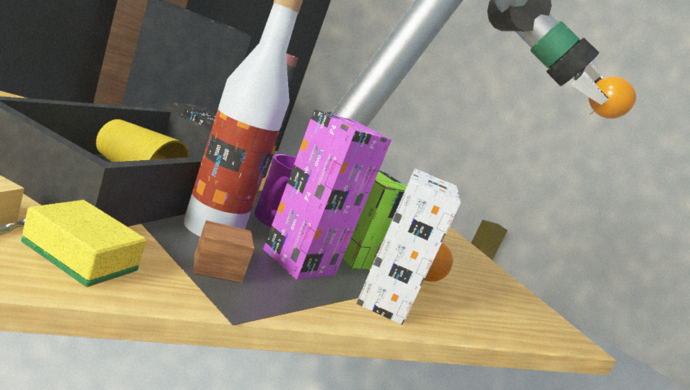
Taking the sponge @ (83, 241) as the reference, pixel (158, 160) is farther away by 13.6 cm.
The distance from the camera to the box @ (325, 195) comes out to 52.6 cm.
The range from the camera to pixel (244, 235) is 50.4 cm.
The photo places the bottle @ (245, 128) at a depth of 52.7 cm.
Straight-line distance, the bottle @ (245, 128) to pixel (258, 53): 8.6 cm.
